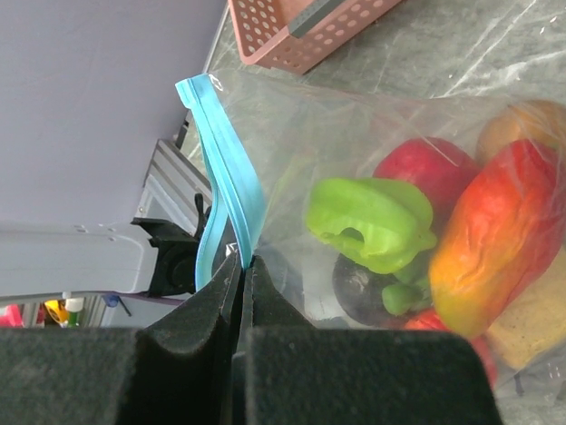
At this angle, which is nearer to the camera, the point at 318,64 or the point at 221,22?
the point at 318,64

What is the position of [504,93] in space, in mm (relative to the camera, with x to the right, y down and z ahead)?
(171, -91, 311)

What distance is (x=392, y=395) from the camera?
0.099ft

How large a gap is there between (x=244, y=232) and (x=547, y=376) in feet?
0.848

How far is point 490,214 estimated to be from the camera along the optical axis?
0.684ft

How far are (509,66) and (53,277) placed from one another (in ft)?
1.329

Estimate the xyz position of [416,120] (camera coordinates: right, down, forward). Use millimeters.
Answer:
(108, -75, 325)

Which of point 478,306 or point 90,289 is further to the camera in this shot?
point 90,289

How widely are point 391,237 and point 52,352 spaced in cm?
20.7

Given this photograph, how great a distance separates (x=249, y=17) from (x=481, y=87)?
27.0 cm

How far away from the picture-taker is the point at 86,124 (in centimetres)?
58.3

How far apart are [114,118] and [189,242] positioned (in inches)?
12.67

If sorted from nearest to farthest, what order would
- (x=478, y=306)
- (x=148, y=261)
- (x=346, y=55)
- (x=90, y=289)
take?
1. (x=478, y=306)
2. (x=90, y=289)
3. (x=148, y=261)
4. (x=346, y=55)

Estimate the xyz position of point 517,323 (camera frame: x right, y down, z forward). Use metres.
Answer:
(0.138, 0.065, 0.238)

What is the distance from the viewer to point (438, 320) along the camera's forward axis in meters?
0.225

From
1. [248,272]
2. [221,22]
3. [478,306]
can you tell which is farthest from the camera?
[221,22]

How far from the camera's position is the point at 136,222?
410 millimetres

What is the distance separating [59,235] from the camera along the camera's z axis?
1.046 feet

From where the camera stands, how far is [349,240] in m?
0.234

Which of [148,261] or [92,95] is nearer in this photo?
[148,261]

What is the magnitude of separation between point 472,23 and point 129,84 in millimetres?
472

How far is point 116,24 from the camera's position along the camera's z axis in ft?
1.743

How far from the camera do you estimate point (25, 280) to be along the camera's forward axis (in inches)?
12.11
